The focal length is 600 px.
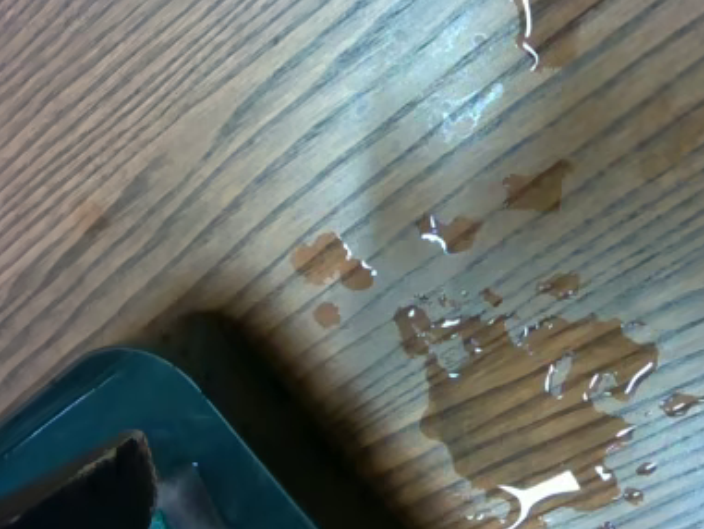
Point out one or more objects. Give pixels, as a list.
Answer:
- water puddle (527,405)

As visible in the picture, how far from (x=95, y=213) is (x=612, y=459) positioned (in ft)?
0.640

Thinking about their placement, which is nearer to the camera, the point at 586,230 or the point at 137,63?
the point at 586,230

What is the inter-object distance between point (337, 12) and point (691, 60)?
101 mm

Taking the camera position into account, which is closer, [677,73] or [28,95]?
[677,73]

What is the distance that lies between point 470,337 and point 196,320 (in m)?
0.091

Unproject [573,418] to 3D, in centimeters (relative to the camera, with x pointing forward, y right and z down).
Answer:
(19.5, 7.5, 5.2)

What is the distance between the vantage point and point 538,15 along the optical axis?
0.522ft

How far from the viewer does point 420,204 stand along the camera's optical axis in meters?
0.185

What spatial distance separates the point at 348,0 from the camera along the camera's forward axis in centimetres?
17.2

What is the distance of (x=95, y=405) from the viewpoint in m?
0.242

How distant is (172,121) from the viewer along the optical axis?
19.8cm

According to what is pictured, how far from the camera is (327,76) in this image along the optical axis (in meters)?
0.181

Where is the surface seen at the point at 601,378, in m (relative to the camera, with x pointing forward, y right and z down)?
(0.188, 0.082, 0.037)

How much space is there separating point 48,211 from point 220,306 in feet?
0.221

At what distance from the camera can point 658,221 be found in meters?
0.167

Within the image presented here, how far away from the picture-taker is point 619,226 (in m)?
0.171
